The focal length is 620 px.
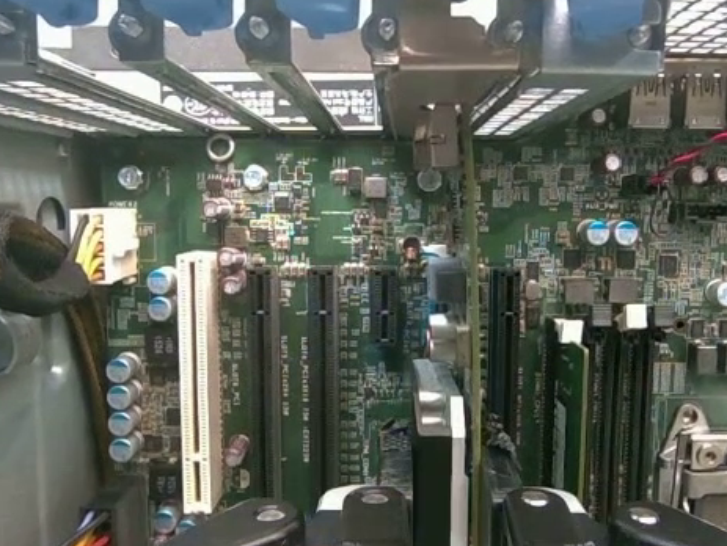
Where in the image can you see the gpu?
(443, 501)

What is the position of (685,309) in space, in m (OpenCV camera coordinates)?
(0.112, 0.013, 0.207)

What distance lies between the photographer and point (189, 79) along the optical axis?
0.12m

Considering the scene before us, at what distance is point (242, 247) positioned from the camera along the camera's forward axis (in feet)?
0.69

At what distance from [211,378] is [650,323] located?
14.4 centimetres

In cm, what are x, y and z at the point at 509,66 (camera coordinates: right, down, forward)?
(2.5, -3.5, 10.2)

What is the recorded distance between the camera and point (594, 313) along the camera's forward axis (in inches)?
7.55

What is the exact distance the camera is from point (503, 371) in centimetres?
20.8

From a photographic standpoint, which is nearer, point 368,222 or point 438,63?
point 438,63

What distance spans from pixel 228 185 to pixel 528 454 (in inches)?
5.45

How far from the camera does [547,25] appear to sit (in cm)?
9.6

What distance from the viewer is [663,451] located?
0.690 feet

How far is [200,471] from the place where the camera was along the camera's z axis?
0.687 ft

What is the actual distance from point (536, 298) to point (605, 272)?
26mm

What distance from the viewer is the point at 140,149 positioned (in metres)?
0.21

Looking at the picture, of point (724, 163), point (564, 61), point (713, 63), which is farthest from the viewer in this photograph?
point (724, 163)

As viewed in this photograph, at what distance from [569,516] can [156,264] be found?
0.525ft

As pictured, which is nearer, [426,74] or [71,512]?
[426,74]

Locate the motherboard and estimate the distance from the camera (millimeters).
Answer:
[694, 250], 204 millimeters
